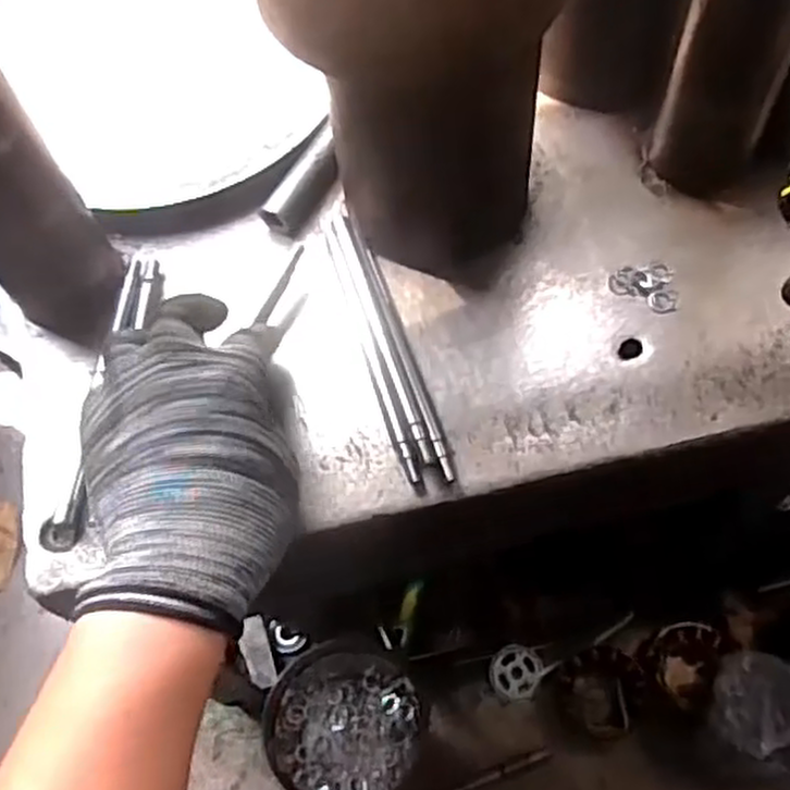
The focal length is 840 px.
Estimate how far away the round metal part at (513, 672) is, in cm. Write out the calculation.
Edge pixels: (516, 643), (516, 701)
Real span: about 5.6 cm
Span in pixels = 701 - 643 = 58 px
Depth = focal length * real span / span in pixels = 840 * 5.6 / 58 = 81.1 cm
